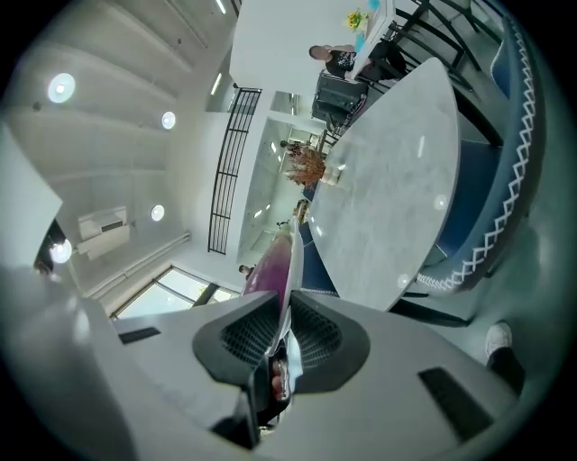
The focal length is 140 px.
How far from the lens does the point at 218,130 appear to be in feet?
12.756

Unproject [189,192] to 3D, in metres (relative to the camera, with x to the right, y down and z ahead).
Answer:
(-3.768, -1.352, 4.522)

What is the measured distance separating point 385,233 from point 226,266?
17.841ft

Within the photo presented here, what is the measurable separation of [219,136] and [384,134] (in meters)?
5.376

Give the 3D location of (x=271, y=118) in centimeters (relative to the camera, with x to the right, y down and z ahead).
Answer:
(-49.2, -347.1, 364.3)

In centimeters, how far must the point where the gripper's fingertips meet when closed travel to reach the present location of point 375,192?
34.4

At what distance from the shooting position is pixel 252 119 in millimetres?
3652

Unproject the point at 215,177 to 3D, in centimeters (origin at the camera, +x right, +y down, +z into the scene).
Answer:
(-254.5, -176.3, 437.9)

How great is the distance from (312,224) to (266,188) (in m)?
5.785

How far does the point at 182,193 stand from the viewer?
451.0cm

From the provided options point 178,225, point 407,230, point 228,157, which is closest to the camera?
point 407,230

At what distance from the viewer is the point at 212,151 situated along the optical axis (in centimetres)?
410.9

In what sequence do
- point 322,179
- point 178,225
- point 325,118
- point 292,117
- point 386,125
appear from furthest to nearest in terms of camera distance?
point 178,225 > point 292,117 > point 325,118 > point 322,179 > point 386,125

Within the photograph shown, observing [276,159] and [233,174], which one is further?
[276,159]

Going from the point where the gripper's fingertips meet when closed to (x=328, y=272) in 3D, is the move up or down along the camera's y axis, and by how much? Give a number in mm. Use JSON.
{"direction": "down", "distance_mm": 112}

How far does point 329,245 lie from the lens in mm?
543

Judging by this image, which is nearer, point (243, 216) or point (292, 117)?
point (292, 117)

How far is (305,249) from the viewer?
852 mm

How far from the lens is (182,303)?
3.049 metres

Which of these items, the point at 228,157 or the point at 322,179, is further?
the point at 228,157

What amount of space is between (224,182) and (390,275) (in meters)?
5.172

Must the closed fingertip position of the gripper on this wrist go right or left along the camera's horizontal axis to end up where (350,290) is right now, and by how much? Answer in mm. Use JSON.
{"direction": "right", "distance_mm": 164}

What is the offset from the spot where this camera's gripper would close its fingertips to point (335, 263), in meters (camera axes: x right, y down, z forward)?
(0.170, 0.069, 0.329)

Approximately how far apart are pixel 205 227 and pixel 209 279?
209.1 cm

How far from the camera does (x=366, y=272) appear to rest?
268 mm

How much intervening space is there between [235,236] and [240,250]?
781 millimetres

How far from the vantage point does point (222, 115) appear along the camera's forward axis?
12.229 ft
